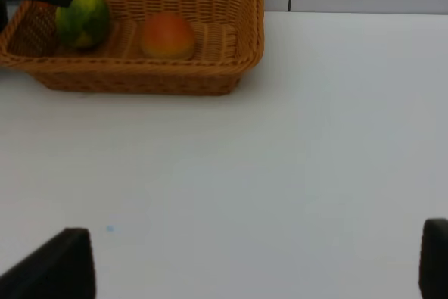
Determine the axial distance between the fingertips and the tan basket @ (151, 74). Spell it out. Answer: thirty-nine centimetres
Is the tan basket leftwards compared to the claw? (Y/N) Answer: Y
